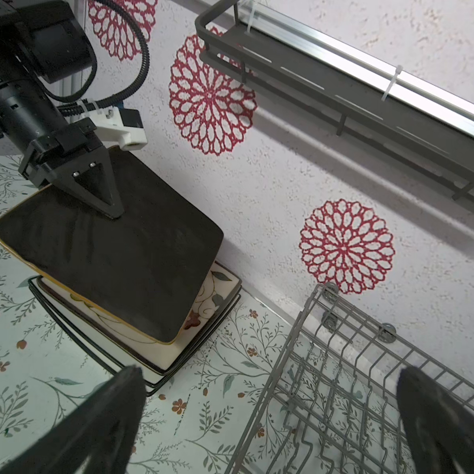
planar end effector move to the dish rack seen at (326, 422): right 3.2 in, down 12.5 in
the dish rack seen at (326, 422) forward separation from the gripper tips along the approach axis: 6.5 in
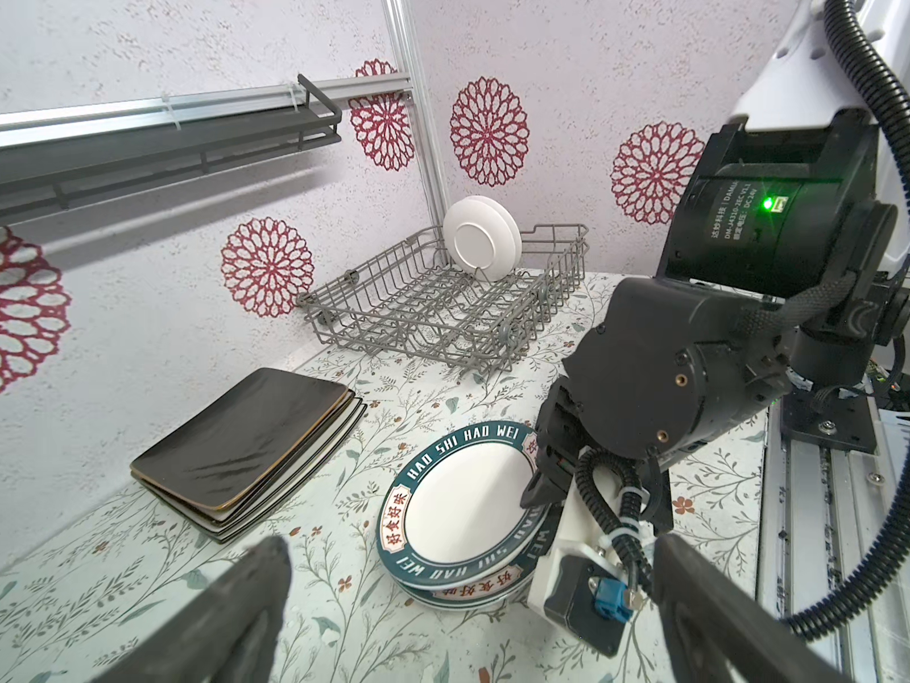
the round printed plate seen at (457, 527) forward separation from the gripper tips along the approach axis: 7.6 in
